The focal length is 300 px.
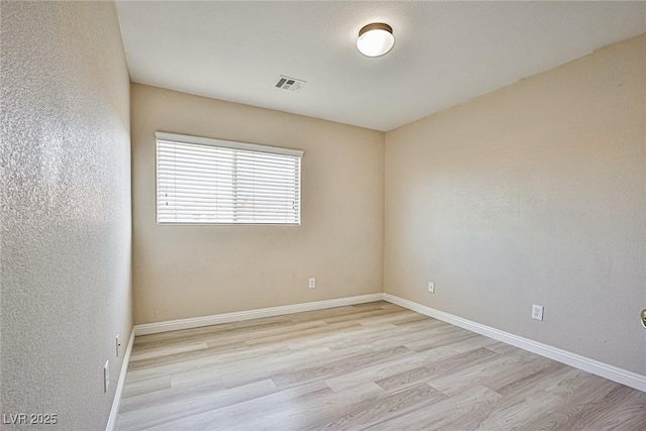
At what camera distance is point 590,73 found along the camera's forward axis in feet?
7.71

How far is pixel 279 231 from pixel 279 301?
86cm

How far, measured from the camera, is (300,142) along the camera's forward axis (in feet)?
12.5

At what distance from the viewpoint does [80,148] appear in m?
1.14

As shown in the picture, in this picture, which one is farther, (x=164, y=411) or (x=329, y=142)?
(x=329, y=142)

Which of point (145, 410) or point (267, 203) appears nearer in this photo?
point (145, 410)

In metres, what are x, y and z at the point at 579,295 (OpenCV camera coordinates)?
(2.07, 0.64, 2.39)

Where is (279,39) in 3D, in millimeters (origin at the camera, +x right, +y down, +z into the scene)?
(-330, -1318, 2225)

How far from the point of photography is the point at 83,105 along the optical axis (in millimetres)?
1171

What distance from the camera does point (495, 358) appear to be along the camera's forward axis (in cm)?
255

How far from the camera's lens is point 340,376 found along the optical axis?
7.32 feet

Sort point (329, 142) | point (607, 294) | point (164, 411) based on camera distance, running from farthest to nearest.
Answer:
point (329, 142) → point (607, 294) → point (164, 411)

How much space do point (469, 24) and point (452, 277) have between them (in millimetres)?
2518

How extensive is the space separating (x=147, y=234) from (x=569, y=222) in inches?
152

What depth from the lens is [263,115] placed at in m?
3.57

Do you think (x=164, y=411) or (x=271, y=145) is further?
(x=271, y=145)

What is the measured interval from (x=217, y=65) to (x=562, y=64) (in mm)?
2945

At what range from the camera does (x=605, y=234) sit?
2264 millimetres

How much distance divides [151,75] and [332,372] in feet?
10.1

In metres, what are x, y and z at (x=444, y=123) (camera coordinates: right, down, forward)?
(1.47, -1.11, 3.57)

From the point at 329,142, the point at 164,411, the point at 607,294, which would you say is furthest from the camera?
the point at 329,142

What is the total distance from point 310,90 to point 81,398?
2.91m

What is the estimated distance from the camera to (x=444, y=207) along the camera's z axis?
11.7ft
